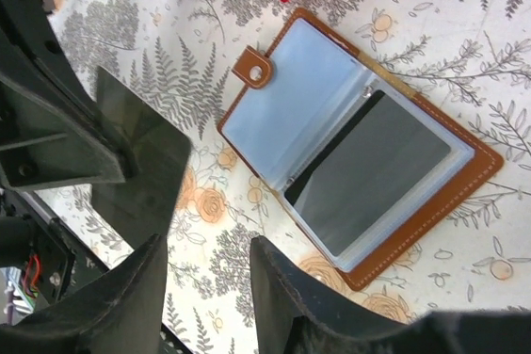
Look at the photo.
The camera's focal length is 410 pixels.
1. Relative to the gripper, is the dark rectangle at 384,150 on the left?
No
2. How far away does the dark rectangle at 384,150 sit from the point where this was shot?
Approximately 224 mm
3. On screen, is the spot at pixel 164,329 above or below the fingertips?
Below
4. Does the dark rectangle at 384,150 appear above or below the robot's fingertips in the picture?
Above
